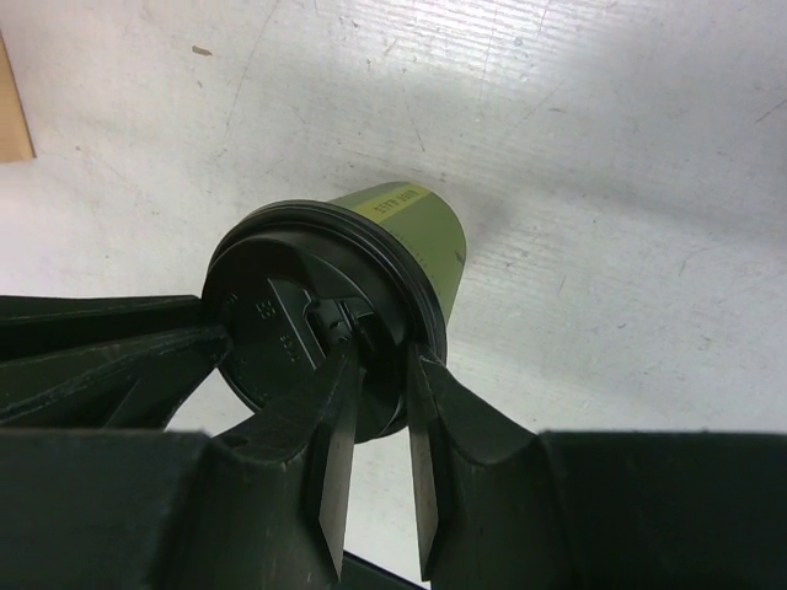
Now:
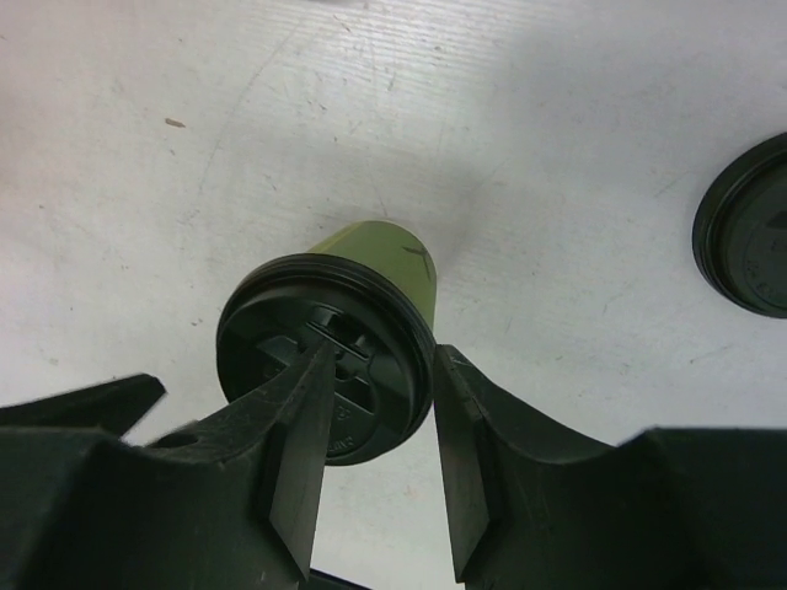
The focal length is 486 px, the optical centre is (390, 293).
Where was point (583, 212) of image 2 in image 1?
[661, 143]
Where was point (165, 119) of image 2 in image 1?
[192, 47]
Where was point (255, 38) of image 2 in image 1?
out of view
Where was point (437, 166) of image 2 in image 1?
[483, 90]
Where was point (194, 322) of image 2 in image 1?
hidden
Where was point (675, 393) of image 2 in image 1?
[771, 378]
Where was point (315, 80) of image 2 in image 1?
out of view
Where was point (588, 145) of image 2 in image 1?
[671, 56]
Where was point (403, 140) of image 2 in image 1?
[445, 60]
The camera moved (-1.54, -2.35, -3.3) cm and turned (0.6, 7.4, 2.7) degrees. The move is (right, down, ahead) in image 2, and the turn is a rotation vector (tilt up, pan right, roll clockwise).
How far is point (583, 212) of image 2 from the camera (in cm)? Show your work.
Match in image 1: (661, 143)
Lens distortion: small
With the camera's turn undone = (661, 143) rotated by (-0.6, -7.4, -2.7) degrees = (577, 147)
Shift in y = 147 − 212 = -65 px
Pixels from centre = 147 − 293 = -146 px
Depth = (focal length × move down − pixels from centre × move ahead) / shift = (486 × (-2.35) − (-146) × (-3.3)) / (-65) = (-1142.1 − 481.8) / (-65) = -1623.9 / (-65) = 25.0 cm
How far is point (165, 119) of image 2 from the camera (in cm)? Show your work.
Match in image 1: (192, 47)
Lens distortion: small
With the camera's turn undone = (192, 47) rotated by (-0.6, -7.4, -2.7) degrees = (103, 49)
Shift in y = 49 − 119 = -70 px
Pixels from centre = 49 − 293 = -244 px
Depth = (focal length × move down − pixels from centre × move ahead) / shift = (486 × (-2.35) − (-244) × (-3.3)) / (-70) = (-1142.1 − 805.2) / (-70) = -1947.3 / (-70) = 27.8 cm
